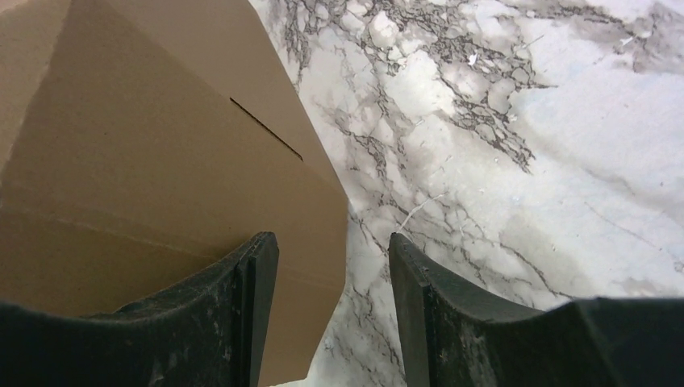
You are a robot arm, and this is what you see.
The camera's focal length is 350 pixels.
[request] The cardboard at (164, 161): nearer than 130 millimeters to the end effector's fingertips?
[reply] Yes
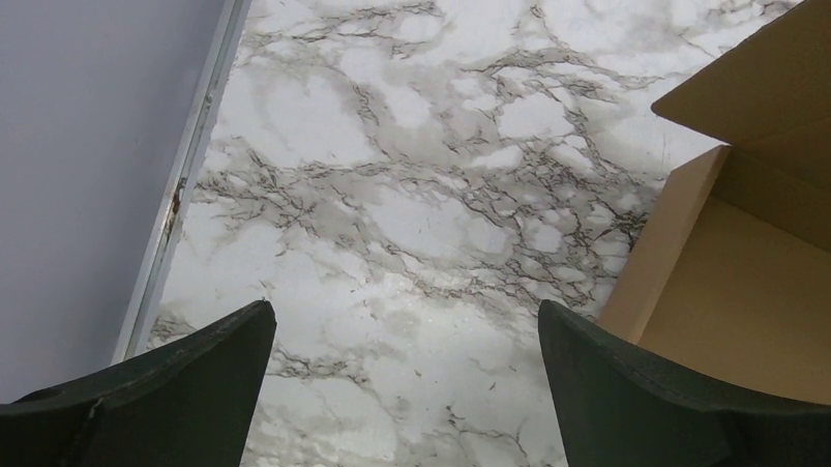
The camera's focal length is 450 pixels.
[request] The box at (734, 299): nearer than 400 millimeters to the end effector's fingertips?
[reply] Yes
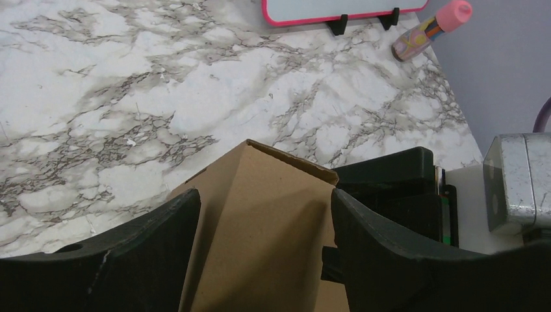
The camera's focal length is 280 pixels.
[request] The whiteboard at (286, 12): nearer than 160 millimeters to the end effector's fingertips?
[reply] No
